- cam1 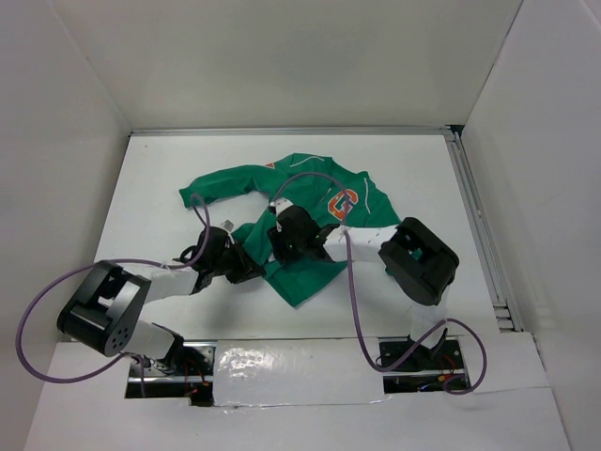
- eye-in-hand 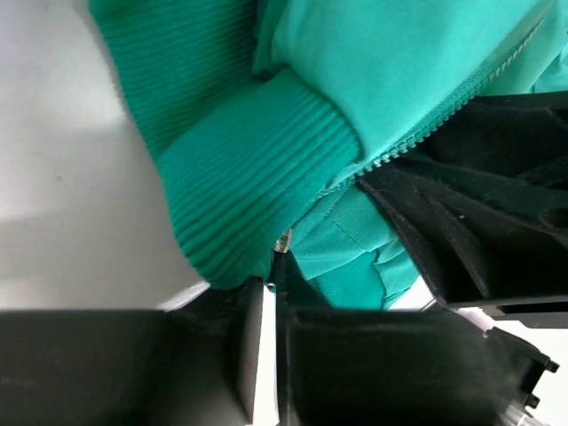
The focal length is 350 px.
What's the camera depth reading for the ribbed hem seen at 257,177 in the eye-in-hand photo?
Estimated at 0.086 metres.
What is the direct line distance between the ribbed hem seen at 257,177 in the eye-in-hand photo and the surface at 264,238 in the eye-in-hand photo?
Somewhere around 0.015 metres.
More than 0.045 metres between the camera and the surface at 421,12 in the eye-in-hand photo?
yes
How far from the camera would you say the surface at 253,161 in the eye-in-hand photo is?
Approximately 0.086 metres.
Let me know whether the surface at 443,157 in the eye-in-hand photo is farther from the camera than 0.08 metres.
yes
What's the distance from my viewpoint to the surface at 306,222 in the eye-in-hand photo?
The camera is 0.143 metres from the surface at 306,222 in the eye-in-hand photo.
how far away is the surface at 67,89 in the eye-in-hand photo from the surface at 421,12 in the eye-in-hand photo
That's roughly 0.083 metres.
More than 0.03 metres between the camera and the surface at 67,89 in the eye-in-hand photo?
yes
